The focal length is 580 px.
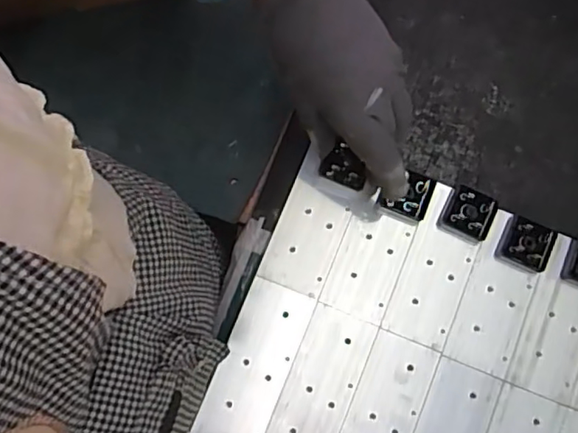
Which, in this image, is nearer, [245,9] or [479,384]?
[479,384]

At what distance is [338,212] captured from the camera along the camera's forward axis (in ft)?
1.440

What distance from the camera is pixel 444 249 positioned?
435mm

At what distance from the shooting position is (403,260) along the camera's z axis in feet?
1.423

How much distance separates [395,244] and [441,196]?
54 millimetres

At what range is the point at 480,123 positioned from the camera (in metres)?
0.473

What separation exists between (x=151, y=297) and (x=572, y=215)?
0.340 metres

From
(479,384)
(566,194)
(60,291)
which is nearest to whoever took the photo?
(60,291)

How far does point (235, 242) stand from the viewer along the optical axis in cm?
47.2

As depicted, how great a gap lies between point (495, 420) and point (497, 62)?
0.288 meters

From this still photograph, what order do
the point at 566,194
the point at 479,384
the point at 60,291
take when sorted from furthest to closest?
the point at 566,194 → the point at 479,384 → the point at 60,291

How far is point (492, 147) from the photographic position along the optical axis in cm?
47.1

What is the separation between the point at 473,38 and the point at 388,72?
0.175 meters

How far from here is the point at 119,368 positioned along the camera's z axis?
324 millimetres

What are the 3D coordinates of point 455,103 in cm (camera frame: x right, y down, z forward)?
(13.8, -9.4, 47.4)

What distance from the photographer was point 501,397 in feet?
1.370

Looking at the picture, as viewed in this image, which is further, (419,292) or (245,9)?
(245,9)

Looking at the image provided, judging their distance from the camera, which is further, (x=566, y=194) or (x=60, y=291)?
(x=566, y=194)

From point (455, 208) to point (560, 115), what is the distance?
13.3 cm

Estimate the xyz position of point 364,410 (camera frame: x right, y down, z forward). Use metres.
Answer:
(0.055, 0.141, 0.416)

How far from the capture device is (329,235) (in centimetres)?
43.6

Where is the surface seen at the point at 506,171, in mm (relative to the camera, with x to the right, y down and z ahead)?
(180, -37, 469)

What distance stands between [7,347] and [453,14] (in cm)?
42.8
